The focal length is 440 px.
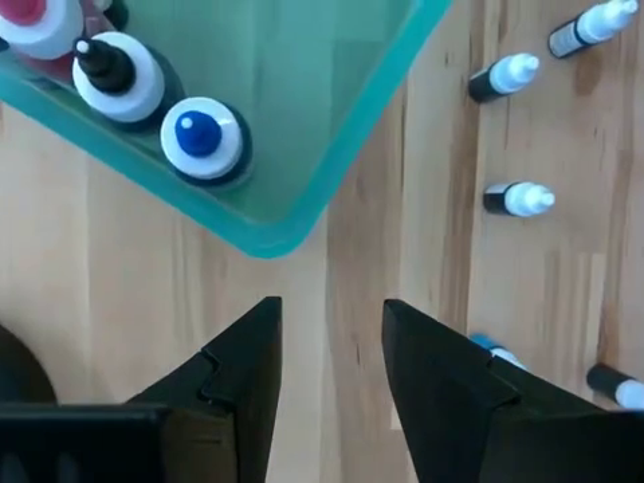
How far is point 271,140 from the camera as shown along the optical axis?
0.247 metres

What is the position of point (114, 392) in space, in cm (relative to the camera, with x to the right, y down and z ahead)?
(-12.1, 8.8, 24.5)

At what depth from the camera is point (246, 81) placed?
9.55 inches

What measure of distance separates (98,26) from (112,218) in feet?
0.355

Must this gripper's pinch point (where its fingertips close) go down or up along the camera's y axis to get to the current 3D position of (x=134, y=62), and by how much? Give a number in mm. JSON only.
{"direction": "up", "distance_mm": 81}

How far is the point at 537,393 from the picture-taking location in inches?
2.52

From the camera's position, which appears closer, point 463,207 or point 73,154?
point 73,154

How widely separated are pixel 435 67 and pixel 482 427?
9.23 inches

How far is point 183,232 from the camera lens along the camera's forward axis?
244mm

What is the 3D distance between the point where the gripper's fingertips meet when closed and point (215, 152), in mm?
80

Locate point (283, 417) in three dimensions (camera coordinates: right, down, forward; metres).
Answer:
(-0.023, 0.106, 0.259)

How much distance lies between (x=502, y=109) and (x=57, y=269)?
274 mm

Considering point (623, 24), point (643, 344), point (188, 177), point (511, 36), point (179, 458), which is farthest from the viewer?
point (643, 344)

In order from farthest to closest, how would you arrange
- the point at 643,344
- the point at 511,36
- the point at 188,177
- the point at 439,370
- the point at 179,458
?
the point at 643,344, the point at 511,36, the point at 188,177, the point at 439,370, the point at 179,458

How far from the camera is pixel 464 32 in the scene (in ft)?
0.841

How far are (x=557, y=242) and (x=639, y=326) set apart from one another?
8.0 centimetres

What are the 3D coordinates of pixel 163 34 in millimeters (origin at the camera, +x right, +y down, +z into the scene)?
(-88, -114, 235)

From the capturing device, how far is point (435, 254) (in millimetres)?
264

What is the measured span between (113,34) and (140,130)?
0.034 meters

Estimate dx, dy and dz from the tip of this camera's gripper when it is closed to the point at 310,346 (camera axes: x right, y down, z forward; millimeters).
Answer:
(-12, 42, 149)

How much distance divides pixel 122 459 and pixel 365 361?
23.9cm

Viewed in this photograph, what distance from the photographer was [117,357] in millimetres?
244

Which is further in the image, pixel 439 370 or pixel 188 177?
pixel 188 177

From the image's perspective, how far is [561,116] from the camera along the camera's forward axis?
26.7 centimetres

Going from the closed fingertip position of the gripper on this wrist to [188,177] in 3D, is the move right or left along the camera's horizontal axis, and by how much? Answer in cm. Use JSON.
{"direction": "left", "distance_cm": 5.5}

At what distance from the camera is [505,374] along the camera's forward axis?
69 millimetres

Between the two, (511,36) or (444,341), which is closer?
(444,341)
